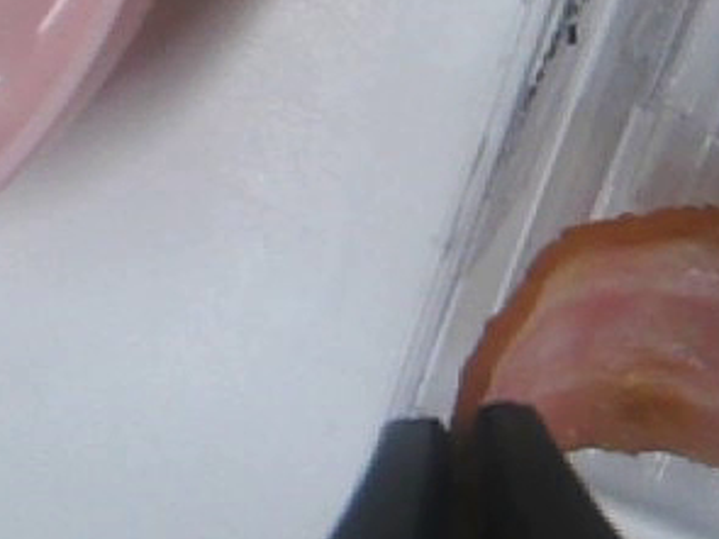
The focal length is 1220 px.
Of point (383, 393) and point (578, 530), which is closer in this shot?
point (578, 530)

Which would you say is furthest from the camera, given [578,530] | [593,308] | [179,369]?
[179,369]

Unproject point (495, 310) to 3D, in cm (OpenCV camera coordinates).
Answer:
(2.1, 0.7, 19.1)

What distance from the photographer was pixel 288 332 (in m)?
0.203

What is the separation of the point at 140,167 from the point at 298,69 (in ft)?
0.107

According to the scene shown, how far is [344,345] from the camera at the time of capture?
201mm

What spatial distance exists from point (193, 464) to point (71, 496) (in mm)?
26

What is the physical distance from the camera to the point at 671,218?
0.169m

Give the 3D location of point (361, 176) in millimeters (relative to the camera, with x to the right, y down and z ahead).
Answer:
(0, -14, 189)

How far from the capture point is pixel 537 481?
0.101m

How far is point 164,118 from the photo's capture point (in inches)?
7.68

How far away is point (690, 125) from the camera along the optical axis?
172mm

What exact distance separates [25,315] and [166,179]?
38mm

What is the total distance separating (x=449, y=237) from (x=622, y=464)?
0.046m

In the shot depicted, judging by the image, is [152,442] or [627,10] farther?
[152,442]

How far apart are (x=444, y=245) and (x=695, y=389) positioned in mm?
47

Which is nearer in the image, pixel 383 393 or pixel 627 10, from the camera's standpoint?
pixel 627 10

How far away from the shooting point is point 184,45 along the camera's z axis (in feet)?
0.622

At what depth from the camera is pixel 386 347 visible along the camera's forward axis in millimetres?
199

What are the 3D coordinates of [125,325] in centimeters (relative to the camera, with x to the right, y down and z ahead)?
(-3.9, 0.9, 21.1)

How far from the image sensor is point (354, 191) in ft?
0.625

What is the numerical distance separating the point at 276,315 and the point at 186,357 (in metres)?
0.019

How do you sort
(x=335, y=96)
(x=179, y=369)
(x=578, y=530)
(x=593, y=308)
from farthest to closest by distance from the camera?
(x=179, y=369), (x=335, y=96), (x=593, y=308), (x=578, y=530)
